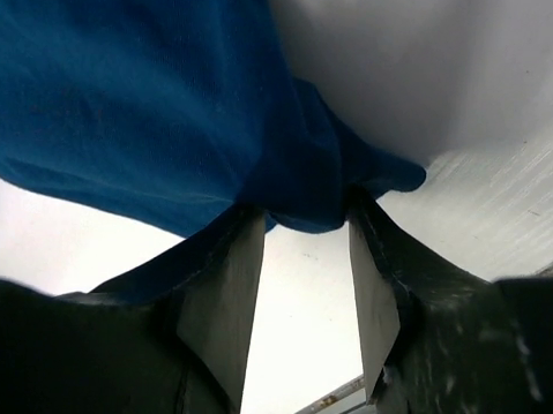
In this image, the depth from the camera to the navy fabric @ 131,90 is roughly 14.4cm.
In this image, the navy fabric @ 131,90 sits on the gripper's left.
